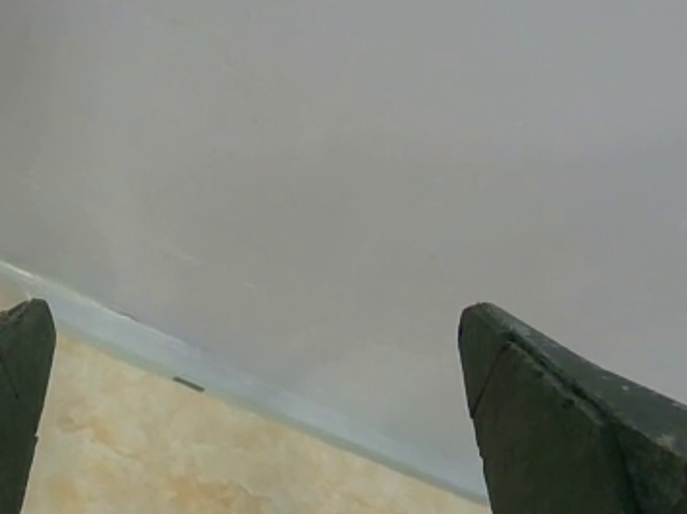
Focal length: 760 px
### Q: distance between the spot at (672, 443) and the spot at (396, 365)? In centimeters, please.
54 centimetres.

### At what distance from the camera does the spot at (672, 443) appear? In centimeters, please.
8 centimetres.

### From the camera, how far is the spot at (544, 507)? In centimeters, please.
11 centimetres.

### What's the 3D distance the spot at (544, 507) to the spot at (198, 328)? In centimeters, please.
50 centimetres.

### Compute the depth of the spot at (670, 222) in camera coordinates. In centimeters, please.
52 centimetres.

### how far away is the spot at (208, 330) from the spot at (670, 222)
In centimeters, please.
33 centimetres.

